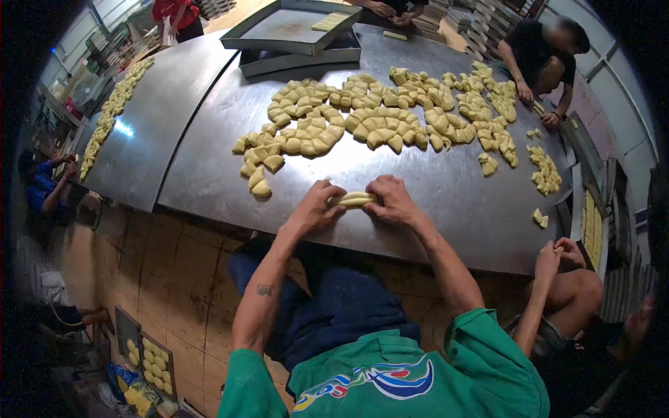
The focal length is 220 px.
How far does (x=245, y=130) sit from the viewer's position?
517 mm

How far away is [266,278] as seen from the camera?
341 millimetres

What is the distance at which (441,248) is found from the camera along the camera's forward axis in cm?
35.6

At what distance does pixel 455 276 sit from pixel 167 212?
162.8 cm

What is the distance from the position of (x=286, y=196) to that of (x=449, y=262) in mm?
364

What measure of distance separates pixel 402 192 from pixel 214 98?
0.65m

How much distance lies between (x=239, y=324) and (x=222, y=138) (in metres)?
0.48

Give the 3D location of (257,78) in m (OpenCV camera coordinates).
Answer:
(-0.268, -0.458, 0.567)

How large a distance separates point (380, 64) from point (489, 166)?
1.606 ft

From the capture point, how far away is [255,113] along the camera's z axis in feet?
1.75

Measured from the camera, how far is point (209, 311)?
3.911 ft

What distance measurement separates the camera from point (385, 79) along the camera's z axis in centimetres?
58.0

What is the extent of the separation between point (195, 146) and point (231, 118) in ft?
0.45

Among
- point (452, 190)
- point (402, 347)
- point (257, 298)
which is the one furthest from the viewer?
point (452, 190)

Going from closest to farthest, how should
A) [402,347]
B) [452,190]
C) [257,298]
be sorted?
1. [257,298]
2. [402,347]
3. [452,190]

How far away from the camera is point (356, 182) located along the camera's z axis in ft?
1.59

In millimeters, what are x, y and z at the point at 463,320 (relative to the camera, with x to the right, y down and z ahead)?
(206, 171, 280)

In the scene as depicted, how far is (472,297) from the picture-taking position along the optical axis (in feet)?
1.04

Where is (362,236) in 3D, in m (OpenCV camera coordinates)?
(0.053, 0.042, 0.465)

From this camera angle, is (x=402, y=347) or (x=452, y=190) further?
(x=452, y=190)

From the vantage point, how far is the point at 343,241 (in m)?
0.46
